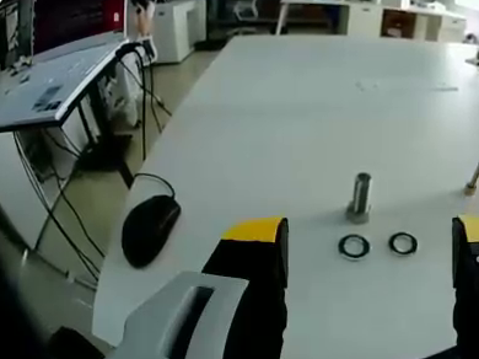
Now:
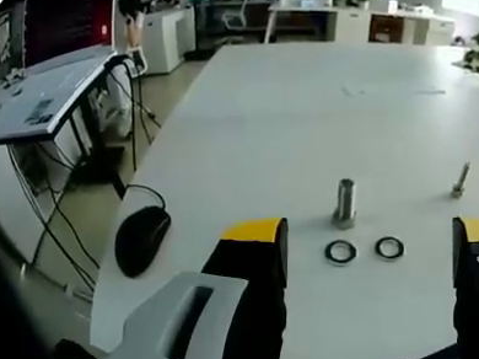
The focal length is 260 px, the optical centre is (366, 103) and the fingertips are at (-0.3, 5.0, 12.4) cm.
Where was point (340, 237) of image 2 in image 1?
[354, 232]
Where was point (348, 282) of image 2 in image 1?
[360, 277]
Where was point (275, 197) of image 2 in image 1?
[287, 189]
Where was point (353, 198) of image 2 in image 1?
[368, 192]
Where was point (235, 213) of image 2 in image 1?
[247, 203]
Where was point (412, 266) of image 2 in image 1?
[424, 262]
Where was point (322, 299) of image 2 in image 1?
[334, 294]
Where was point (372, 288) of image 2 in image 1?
[384, 284]
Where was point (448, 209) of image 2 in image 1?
[461, 206]
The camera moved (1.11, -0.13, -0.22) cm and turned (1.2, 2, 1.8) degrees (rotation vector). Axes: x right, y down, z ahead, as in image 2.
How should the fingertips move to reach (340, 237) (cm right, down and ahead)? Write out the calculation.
Match in image 1: (354, 232)
Lens distortion: too large to triangulate
Depth ~ 28.5 cm
Right of the camera ~ -3.1 cm
Down from the camera ~ 16.2 cm
From the fingertips = (right, down, depth) - fingertips = (-3.1, 16.2, 28.5) - (-0.3, 5.0, 12.4) = (-2.8, 11.2, 16.1) cm
Is that point where the fingertips would close? no
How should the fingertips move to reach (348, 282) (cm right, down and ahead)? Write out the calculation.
Match in image 1: (360, 277)
Lens distortion: too large to triangulate
Depth ~ 22.9 cm
Right of the camera ~ -1.9 cm
Down from the camera ~ 18.9 cm
From the fingertips = (right, down, depth) - fingertips = (-1.9, 18.9, 22.9) - (-0.3, 5.0, 12.4) = (-1.6, 13.9, 10.5) cm
Is that point where the fingertips would close? no
